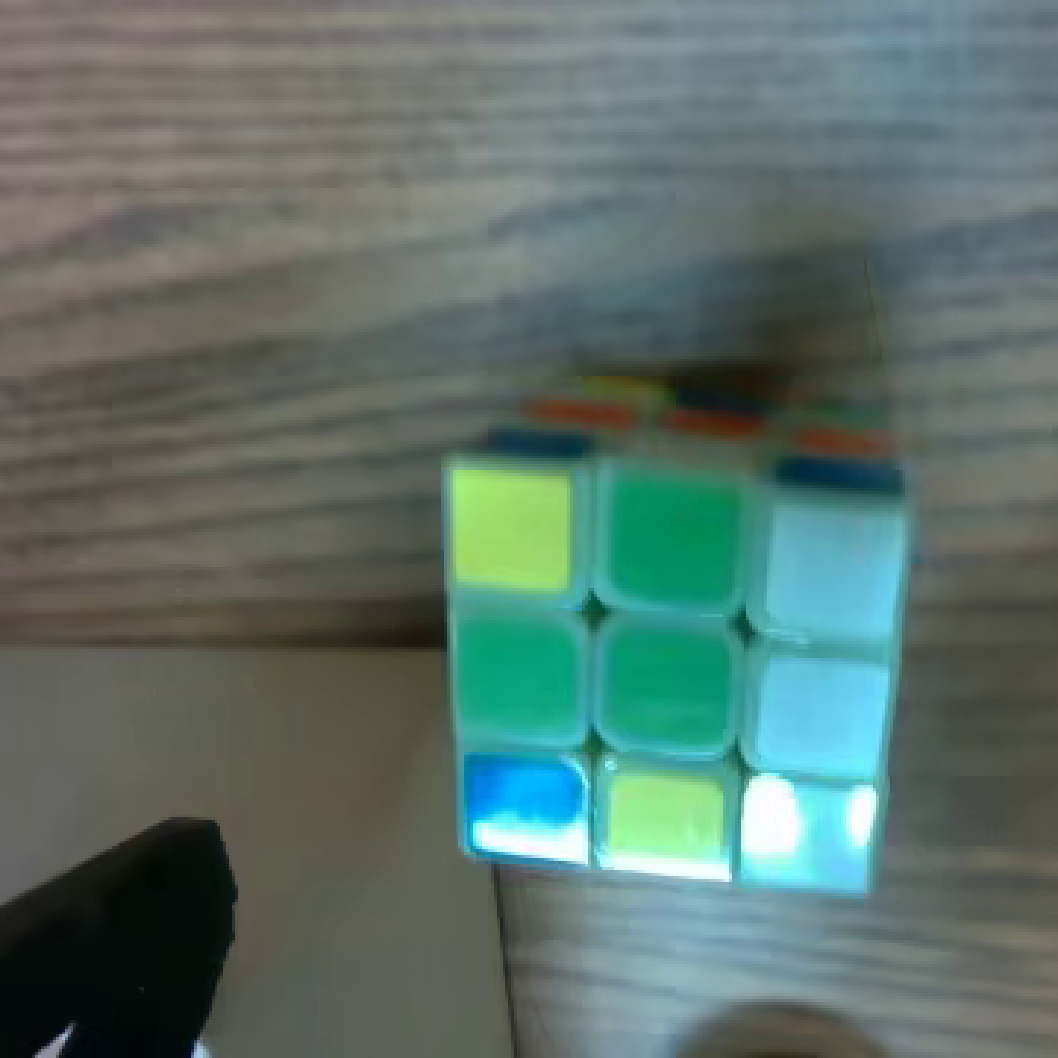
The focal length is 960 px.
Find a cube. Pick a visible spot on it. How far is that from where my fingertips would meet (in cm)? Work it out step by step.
Where the fingertips would meet: at (665, 875), depth ≈ 9.5 cm
Cube: at (809, 821), depth ≈ 12.3 cm
Ahead = object depth - fingertip depth = 12.3 - 9.5 = 2.8 cm
Right of the fingertips ≈ 1.9 cm
Down from the fingertips ≈ 0.3 cm
Total distance = √(ahead² + right² + down²) = √(2.8² + 1.9² + 0.3²) = 3.4 cm
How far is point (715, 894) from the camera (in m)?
0.194
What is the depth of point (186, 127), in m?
0.162
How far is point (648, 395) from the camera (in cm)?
15.7
